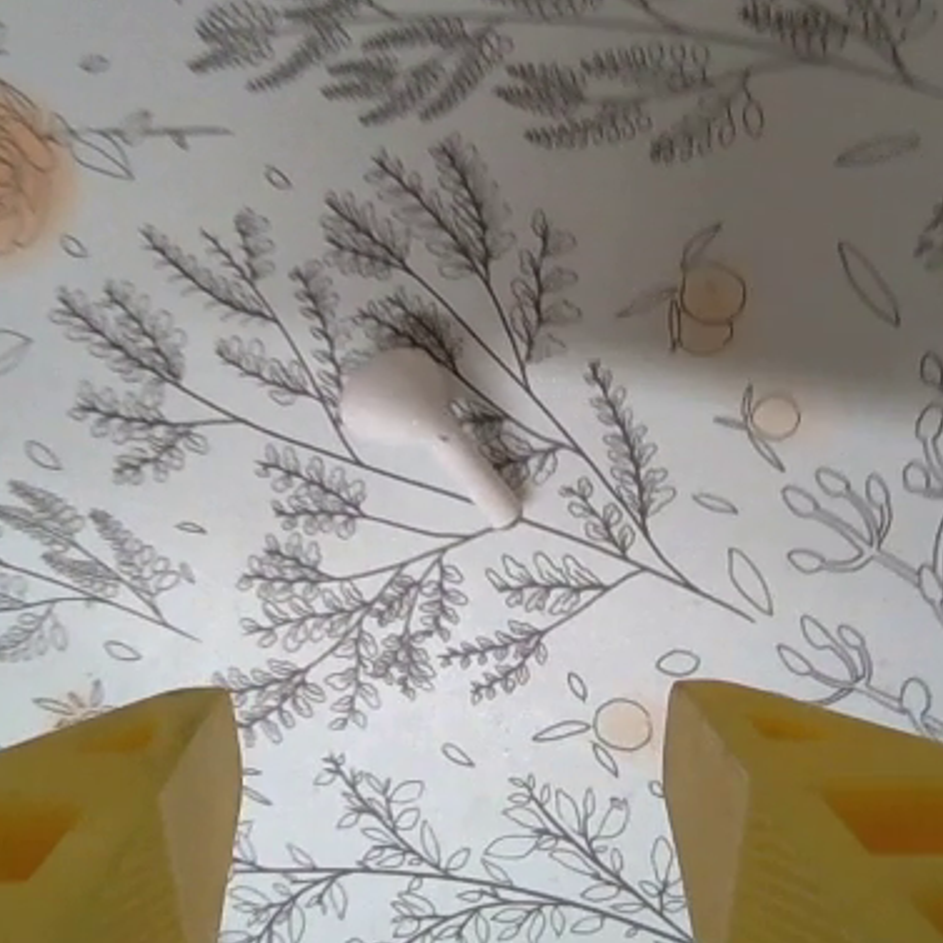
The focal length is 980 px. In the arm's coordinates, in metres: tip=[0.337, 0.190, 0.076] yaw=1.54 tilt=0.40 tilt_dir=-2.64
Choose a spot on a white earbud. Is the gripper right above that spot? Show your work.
White earbud: at (396, 396)
Where the gripper would land: (529, 544)
Offset right in the image ≈ -0.021 m
Offset up in the image ≈ 0.023 m
Image right, in the arm's axes = (cos(yaw), sin(yaw)) = (cos(1.54), sin(1.54)) = (0.031, 1.000)
Image up, in the arm's axes = (-sin(yaw), cos(yaw)) = (-1.000, 0.031)
Move = offset right × image right + offset up × image up = -0.021 × (0.031, 1.000) + 0.023 × (-1.000, 0.031) = (-0.024, -0.020) m
Target = tip + move = (0.337, 0.190) + (-0.024, -0.020) = (0.313, 0.170) m
Length of the move = √((-0.024)² + (-0.020)²) = 0.031 m
Lined up (within 0.02 m)? 0.031 ≥ 0.02, so no
